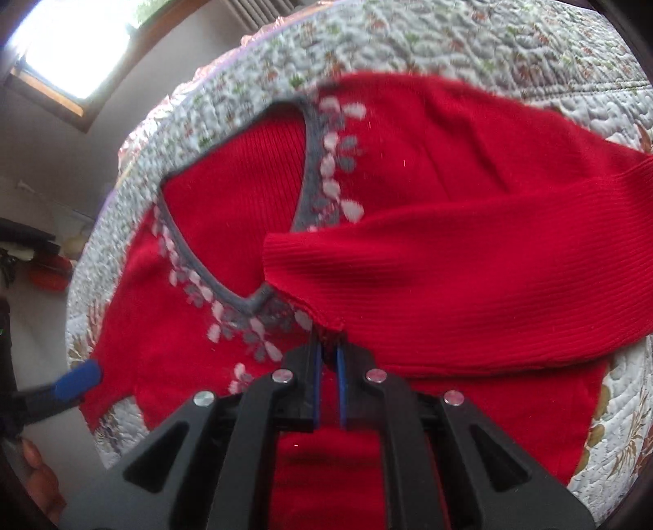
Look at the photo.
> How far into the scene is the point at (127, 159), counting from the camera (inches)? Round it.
approx. 33 in
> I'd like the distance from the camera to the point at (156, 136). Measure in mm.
approx. 228 mm
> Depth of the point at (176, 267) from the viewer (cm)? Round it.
approx. 19 cm
